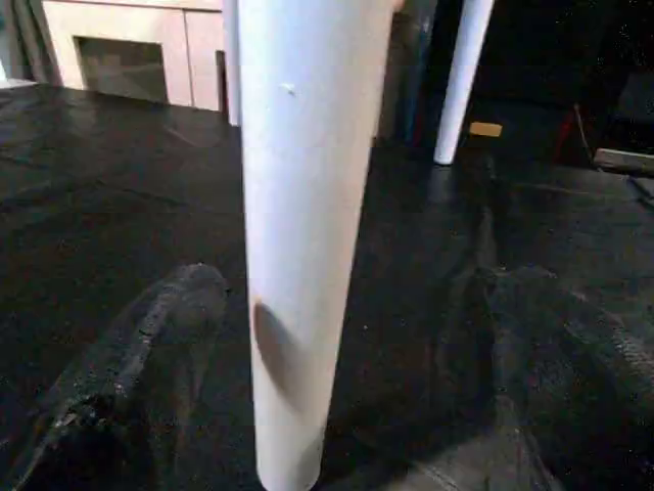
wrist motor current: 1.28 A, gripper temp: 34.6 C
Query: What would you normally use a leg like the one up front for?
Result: It holds up a piece of furniture such as a table.
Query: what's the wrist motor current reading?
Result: 1.28 A
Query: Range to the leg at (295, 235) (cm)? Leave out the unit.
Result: 9.3
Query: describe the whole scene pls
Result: A white round post fills the middle of the view, with a dark shadow mark on its lower part. The floor is covered in black, wrinkled material with some shiny creases. Behind it are pale furniture on the left and a second white post on the right against a dark background.
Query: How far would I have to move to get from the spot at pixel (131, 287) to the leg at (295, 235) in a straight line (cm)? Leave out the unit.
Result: 20.3
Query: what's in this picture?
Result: A close view of a white cylindrical leg standing on a dark floor covering, with another white leg and some pale furniture behind it.
